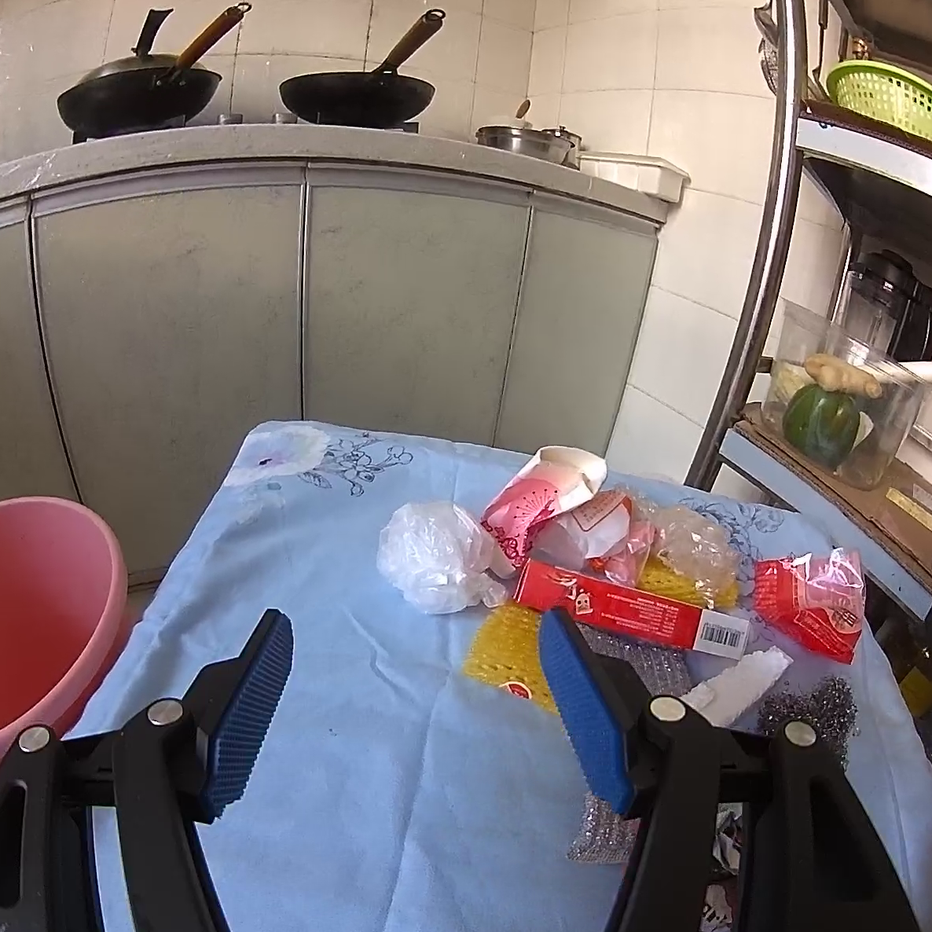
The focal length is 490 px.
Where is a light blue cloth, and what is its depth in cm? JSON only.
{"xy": [402, 827], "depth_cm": 16.4}
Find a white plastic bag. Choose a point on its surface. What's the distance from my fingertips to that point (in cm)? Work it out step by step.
Where the fingertips would meet: pixel (417, 620), depth ≈ 13.1 cm
White plastic bag: pixel (437, 555), depth ≈ 24.3 cm
Ahead = object depth - fingertip depth = 24.3 - 13.1 = 11.2 cm
Right of the fingertips ≈ 1.0 cm
Down from the fingertips ≈ -0.4 cm
Straight-line distance = sqrt(ahead^2 + right^2 + down^2) = sqrt(11.2^2 + 1.0^2 + (-0.4)^2) = 11.3 cm
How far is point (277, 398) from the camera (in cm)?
73.8
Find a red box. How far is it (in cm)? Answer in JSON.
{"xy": [594, 600], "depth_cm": 23.8}
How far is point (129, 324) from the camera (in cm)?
56.3
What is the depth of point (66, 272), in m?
0.47
